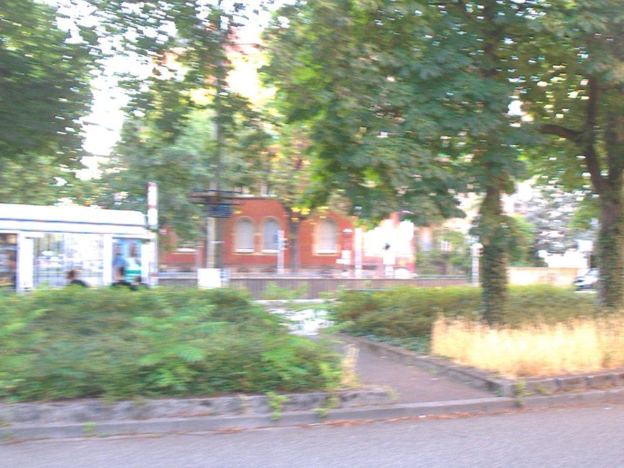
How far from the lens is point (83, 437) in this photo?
295 inches

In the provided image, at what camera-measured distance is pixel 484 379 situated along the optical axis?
10.3 meters

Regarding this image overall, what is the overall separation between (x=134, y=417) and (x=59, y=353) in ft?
3.80

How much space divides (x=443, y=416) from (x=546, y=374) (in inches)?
80.0

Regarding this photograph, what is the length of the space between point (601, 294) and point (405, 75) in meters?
8.97

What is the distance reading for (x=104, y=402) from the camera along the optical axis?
25.8 feet

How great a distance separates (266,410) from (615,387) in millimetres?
4744

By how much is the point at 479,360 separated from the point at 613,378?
1.70 m

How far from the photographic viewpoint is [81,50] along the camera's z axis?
11917mm

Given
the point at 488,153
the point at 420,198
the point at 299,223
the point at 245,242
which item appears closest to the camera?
the point at 420,198

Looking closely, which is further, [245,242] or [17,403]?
[245,242]

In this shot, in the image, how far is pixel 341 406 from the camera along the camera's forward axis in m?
8.72

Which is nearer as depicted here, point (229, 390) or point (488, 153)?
point (229, 390)

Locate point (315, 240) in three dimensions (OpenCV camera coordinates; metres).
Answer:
(0.23, 0.43, 62.21)

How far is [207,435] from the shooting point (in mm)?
7753

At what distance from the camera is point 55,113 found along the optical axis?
11.1 meters

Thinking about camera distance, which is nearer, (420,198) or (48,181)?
(420,198)

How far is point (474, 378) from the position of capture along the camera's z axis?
34.7ft

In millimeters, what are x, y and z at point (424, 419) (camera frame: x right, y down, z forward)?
(1168, 1835, 8707)

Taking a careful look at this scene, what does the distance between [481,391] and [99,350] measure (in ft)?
14.5

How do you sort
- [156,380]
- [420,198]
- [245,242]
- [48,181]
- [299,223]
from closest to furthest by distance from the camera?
[156,380] < [420,198] < [48,181] < [299,223] < [245,242]

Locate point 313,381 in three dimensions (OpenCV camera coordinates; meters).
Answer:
(0.01, 1.48, 8.78)

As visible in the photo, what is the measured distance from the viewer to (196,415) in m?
8.08
